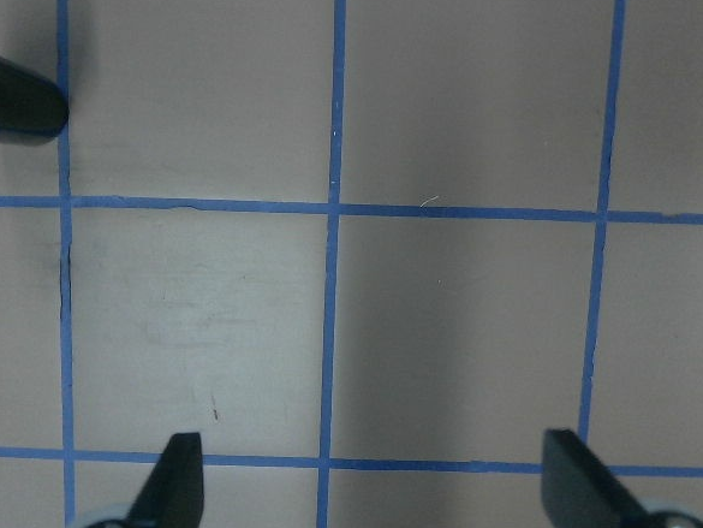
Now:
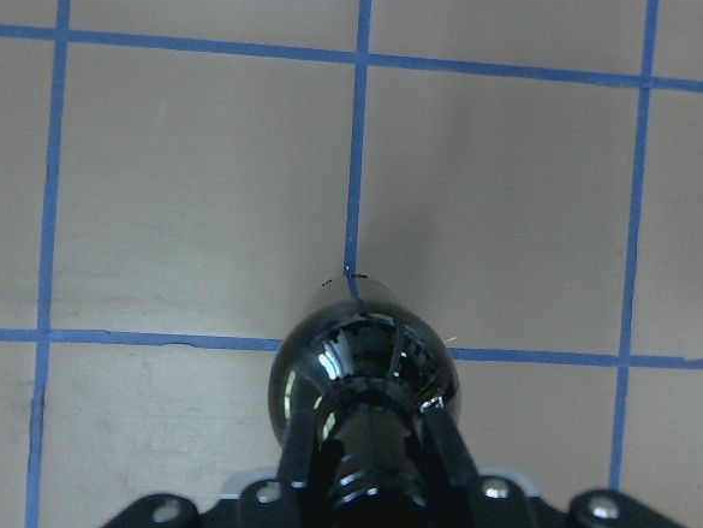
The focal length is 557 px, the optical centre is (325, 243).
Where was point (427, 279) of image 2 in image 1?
[410, 142]
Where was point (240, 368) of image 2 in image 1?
[240, 228]
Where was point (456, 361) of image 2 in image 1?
[438, 219]
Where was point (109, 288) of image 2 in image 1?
[120, 157]
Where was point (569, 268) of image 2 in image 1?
[548, 128]
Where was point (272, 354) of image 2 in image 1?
[267, 215]
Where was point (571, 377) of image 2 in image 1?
[550, 232]
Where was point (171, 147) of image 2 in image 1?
[167, 24]
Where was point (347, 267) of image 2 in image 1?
[335, 133]
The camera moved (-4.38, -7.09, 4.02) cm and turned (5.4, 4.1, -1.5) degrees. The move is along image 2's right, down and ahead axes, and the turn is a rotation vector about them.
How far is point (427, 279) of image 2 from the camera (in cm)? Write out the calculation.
Match in image 1: (410, 142)
Lens distortion: small
Without the rotation = (410, 142) rotated by (-5.4, -4.1, 1.5) degrees = (371, 198)
Disparity in y = 198 - 279 = -81 px
Pixels from centre = 198 - 243 = -45 px
Depth = (focal length · move down - pixels from centre · move ahead) / disparity = (557 · (-7.09) - (-45) · 4.02) / (-81) = (-3949.13 - (-180.9)) / (-81) = -3768.23 / (-81) = 46.5 cm
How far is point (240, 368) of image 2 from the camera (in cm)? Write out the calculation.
Match in image 1: (240, 228)
Lens distortion: small
Without the rotation = (240, 228) rotated by (-5.4, -4.1, 1.5) degrees = (198, 278)
Disparity in y = 278 - 368 = -90 px
Pixels from centre = 278 - 243 = 35 px
Depth = (focal length · move down - pixels from centre · move ahead) / disparity = (557 · (-7.09) - 35 · 4.02) / (-90) = (-3949.13 - 140.7) / (-90) = -4089.83 / (-90) = 45.4 cm
